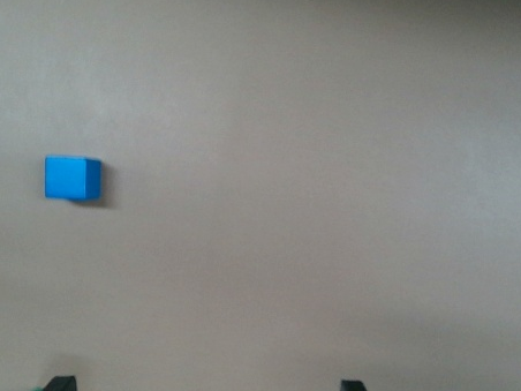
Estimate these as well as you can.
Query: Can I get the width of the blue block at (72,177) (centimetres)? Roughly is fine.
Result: 6
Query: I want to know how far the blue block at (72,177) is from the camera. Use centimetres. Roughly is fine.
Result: 53
